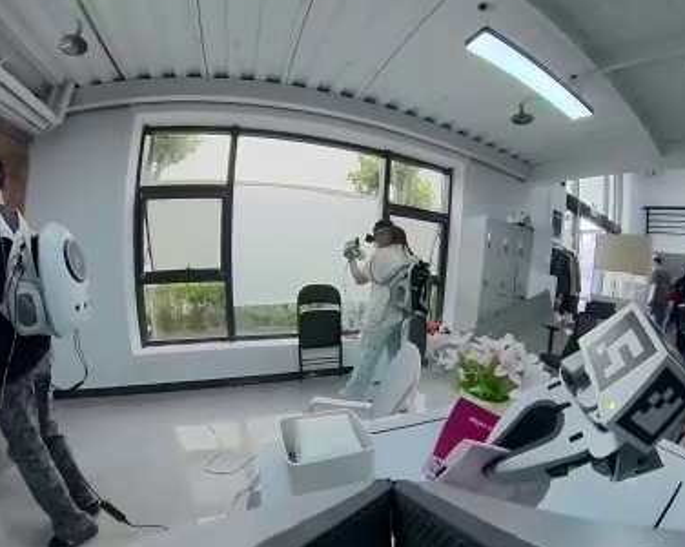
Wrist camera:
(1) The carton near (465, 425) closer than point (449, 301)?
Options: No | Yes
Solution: Yes
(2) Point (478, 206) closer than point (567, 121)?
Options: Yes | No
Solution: No
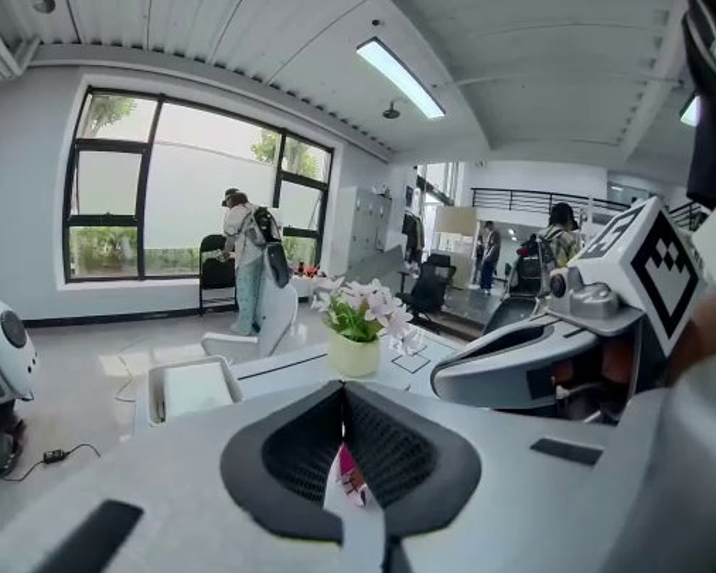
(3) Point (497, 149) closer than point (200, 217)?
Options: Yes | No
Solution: No
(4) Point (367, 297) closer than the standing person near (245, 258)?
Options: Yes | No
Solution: Yes
